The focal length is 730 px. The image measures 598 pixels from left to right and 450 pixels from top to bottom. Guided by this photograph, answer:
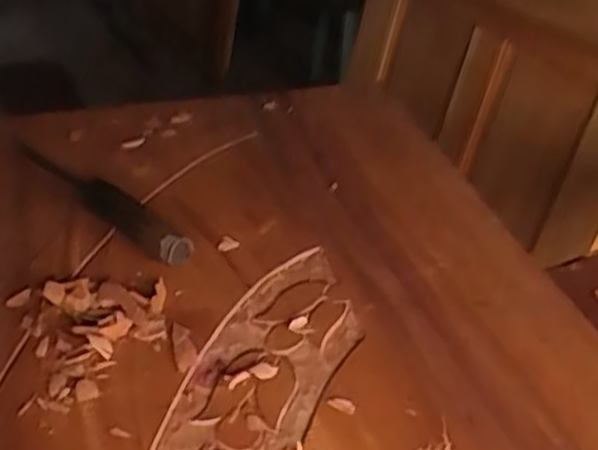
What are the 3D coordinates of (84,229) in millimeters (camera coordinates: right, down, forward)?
(-192, 4, 666)

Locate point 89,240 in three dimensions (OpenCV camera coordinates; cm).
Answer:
(-18.5, 1.3, 65.6)

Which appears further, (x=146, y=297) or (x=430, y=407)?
(x=146, y=297)

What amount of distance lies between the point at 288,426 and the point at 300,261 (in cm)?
18.0

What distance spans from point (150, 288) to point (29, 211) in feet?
0.554

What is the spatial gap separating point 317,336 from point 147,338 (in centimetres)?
13.1

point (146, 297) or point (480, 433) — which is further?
point (146, 297)

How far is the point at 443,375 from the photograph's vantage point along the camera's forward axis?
54.7 cm

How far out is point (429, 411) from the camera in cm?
52.2

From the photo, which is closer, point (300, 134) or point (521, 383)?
point (521, 383)

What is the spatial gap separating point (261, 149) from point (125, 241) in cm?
19.9

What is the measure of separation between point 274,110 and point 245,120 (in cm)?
3.3

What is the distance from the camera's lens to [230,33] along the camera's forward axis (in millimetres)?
2320

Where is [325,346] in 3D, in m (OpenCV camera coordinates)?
(0.021, 0.094, 0.570)

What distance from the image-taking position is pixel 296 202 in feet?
2.429

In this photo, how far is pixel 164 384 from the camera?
534mm

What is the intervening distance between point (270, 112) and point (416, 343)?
343 millimetres

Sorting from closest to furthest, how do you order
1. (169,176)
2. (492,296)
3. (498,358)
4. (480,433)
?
(480,433)
(498,358)
(492,296)
(169,176)

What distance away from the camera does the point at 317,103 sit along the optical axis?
2.842ft

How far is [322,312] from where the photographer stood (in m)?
0.600

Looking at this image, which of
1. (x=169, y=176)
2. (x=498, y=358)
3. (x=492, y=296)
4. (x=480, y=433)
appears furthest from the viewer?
(x=169, y=176)

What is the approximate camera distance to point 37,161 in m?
0.745

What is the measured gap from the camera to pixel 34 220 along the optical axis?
0.687m
